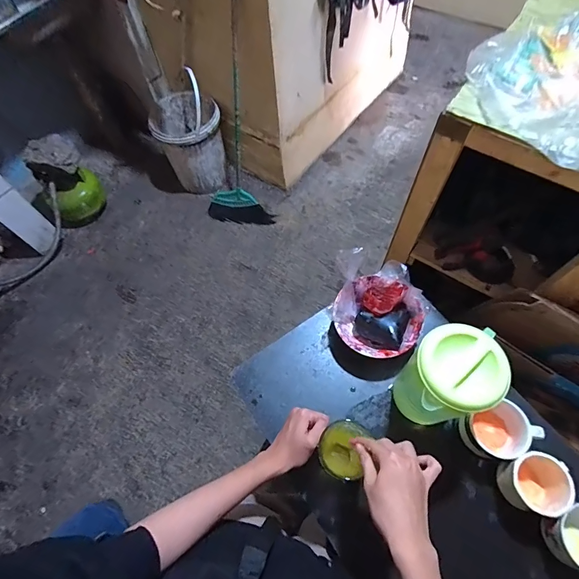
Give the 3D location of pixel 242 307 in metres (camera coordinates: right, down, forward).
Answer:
(-0.193, 0.072, 1.478)

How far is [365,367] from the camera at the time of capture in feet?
2.18

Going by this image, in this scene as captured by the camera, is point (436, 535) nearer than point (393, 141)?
Yes

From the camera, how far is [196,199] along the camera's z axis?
5.854ft

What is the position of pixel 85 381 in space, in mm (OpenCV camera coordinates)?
(-770, 345, 1355)

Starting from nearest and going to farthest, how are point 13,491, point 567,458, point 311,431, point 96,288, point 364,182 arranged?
point 311,431 < point 567,458 < point 13,491 < point 96,288 < point 364,182

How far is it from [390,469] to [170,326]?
1.22 meters

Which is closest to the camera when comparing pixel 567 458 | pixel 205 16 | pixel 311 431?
pixel 311 431

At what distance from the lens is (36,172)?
5.186ft

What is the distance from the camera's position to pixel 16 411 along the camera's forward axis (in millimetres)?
1310

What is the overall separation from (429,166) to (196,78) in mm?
1345

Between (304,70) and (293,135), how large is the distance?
0.830ft

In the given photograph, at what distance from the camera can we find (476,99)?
516 mm

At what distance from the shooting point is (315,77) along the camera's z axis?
152.9 centimetres

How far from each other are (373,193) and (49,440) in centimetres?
165.6

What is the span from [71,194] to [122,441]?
106.8cm

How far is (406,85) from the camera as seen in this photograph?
2.11 m

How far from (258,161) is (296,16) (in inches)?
24.52

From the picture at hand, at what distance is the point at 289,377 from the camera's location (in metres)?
0.65

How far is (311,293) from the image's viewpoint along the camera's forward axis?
1.50 meters

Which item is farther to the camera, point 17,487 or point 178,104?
point 178,104

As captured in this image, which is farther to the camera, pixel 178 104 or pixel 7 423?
pixel 178 104

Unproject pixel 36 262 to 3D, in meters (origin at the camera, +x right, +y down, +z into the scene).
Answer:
(-1.104, -0.119, 1.569)
